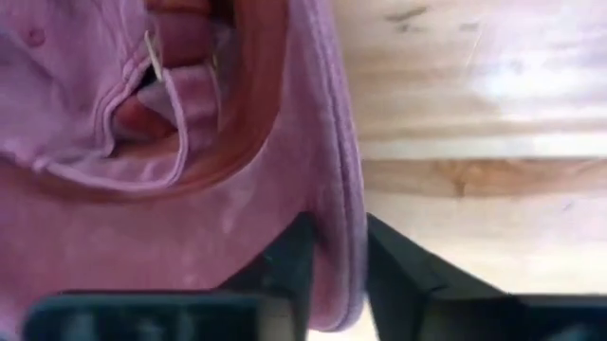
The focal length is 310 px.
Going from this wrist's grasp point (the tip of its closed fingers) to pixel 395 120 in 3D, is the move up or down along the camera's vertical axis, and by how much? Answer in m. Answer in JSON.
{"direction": "up", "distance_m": 0.039}

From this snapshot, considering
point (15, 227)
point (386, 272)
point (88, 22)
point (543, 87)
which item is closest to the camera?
point (386, 272)

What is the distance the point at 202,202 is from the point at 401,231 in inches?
3.42

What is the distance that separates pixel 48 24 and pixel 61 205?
0.082 metres

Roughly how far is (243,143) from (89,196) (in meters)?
0.086

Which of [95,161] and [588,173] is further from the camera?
[95,161]

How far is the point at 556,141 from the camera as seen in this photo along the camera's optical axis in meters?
0.107

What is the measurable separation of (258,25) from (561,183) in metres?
0.121

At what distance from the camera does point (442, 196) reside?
0.122 m

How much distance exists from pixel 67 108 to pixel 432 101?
0.154 meters

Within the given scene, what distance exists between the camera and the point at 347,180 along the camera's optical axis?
0.085m

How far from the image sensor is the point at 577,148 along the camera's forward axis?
10.6cm

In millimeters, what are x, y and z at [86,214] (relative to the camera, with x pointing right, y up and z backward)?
(-107, -20, -149)

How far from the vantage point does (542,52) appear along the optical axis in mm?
100

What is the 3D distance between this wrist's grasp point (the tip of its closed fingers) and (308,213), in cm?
1.5

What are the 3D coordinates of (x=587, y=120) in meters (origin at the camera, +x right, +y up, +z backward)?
(0.096, 0.018, -0.103)

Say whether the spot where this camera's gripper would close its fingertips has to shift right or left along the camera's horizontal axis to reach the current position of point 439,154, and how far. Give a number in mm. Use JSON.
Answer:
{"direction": "right", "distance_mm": 41}

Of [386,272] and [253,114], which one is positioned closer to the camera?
[386,272]

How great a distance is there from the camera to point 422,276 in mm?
61

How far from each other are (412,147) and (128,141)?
0.121 metres

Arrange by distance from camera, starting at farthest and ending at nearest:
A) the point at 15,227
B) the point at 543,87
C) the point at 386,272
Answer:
the point at 15,227 → the point at 543,87 → the point at 386,272

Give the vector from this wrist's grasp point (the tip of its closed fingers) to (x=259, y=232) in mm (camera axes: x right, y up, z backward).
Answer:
(-29, -5, -17)

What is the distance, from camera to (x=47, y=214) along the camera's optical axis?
0.151 meters

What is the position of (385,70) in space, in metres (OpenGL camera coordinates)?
(0.029, 0.037, -0.112)

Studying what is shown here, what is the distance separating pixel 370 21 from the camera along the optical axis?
108 millimetres

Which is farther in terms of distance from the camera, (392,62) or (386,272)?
(392,62)

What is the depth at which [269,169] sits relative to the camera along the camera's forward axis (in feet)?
0.381
